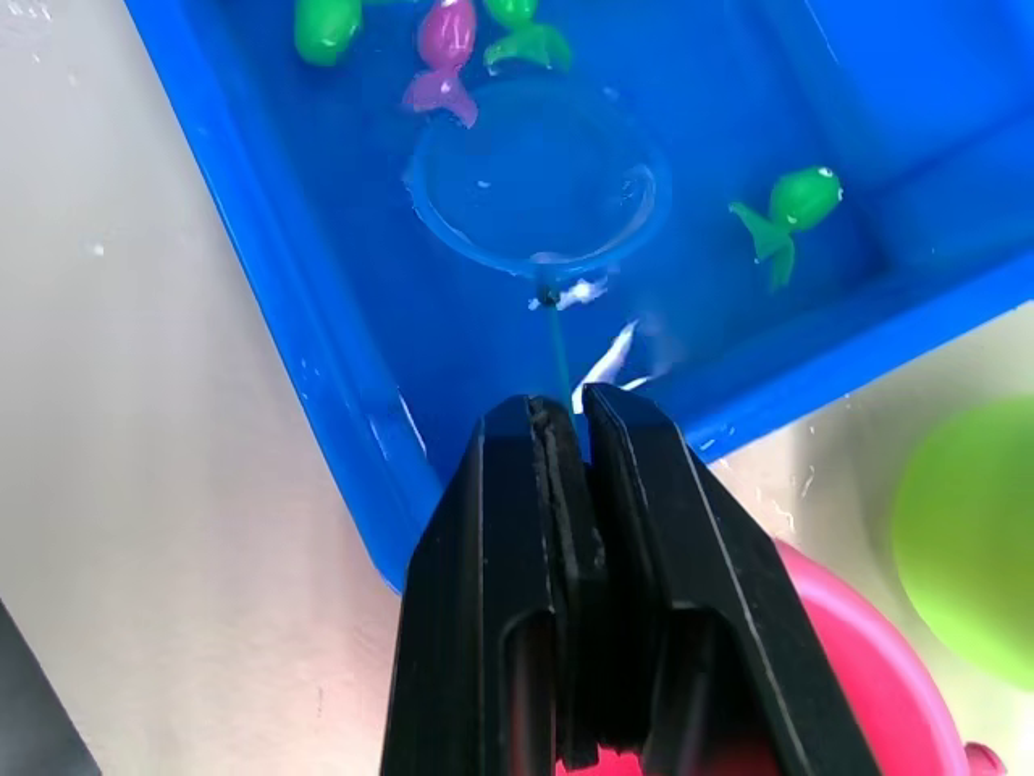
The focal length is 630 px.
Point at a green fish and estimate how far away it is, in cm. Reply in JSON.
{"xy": [805, 194], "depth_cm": 19.9}
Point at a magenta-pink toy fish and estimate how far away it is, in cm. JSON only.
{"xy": [449, 23], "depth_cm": 17.8}
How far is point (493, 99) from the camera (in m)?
0.19
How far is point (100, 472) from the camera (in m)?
0.19
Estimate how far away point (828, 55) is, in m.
0.21
